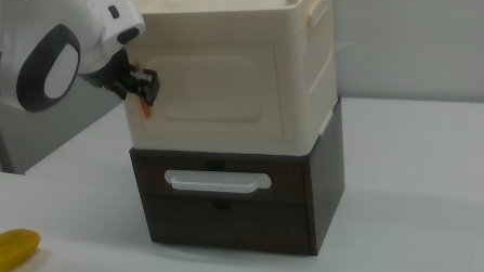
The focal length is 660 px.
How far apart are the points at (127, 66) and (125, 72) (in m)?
0.009
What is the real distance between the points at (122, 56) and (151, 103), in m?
0.14
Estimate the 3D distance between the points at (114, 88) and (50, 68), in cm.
29.1
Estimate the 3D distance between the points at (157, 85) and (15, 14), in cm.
30.2
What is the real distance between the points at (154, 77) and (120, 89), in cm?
12.1
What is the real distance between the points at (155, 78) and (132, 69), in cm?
3.7
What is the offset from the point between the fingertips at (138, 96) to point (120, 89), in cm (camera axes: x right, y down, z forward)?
-2.8, -1.1, -0.7
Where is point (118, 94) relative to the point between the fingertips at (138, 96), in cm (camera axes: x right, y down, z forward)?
-3.1, -0.2, -0.9
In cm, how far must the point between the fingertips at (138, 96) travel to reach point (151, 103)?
3.4
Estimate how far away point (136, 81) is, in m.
1.04
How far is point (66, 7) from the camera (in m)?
0.80
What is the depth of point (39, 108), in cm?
83.2
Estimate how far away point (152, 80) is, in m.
1.00
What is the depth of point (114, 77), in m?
0.97
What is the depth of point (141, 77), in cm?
99.7
